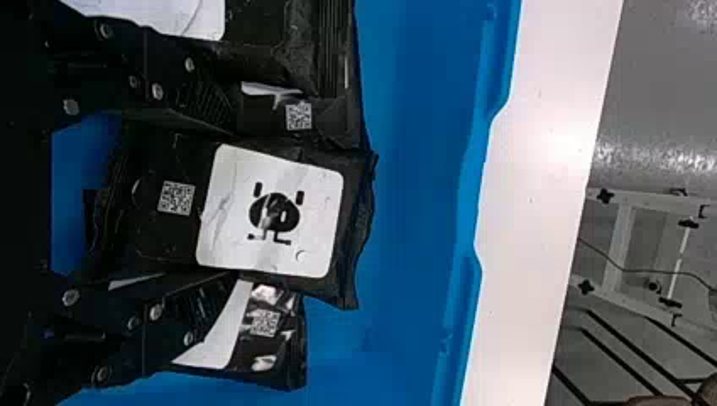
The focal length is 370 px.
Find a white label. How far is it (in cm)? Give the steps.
Location: (269, 215)
Edges: (207, 204), (335, 225)
Size in the image = √((335 - 207)² + (225 - 204)²) = 130 px
Actual size ≈ 5.9 cm
Distance = focal length · actual size / size in the image = 370 · 5.9 / 130 = 16.8 cm
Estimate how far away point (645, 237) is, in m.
1.705
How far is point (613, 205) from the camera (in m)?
1.580
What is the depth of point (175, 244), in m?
0.159
